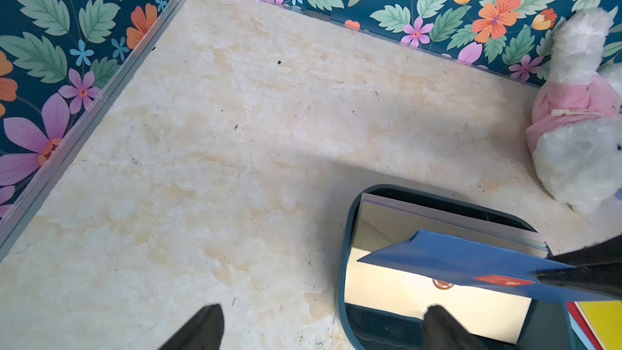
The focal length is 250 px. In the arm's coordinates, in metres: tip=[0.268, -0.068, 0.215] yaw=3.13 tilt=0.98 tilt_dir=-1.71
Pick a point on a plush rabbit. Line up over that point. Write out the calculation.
Plush rabbit: at (586, 145)
Going straight down, the gripper lands at: (292, 320)
Offset right in the image ≈ 0.373 m
Offset up in the image ≈ 0.191 m
Image right, in the arm's axes = (cos(yaw), sin(yaw)) = (cos(3.13), sin(3.13)) = (-1.000, 0.012)
Image up, in the arm's axes = (-sin(yaw), cos(yaw)) = (-0.012, -1.000)
Move = offset right × image right + offset up × image up = 0.373 × (-1.000, 0.012) + 0.191 × (-0.012, -1.000) = (-0.375, -0.187) m
Target = tip + move = (0.268, -0.068) + (-0.375, -0.187) = (-0.107, -0.255) m
Length of the move = √((-0.375)² + (-0.187)²) = 0.419 m
Lined up to begin with (within 0.02 m)? 0.419 ≥ 0.02, so no
